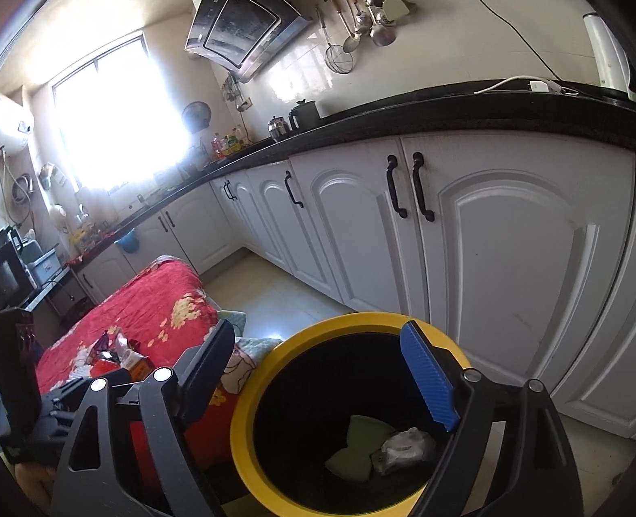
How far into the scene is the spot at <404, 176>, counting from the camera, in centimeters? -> About 41.5 cm
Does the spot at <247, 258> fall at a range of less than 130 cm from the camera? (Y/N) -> N
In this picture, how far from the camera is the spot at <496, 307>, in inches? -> About 15.1 in
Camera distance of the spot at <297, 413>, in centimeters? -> About 32.9 cm
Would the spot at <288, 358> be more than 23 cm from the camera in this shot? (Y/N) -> Y
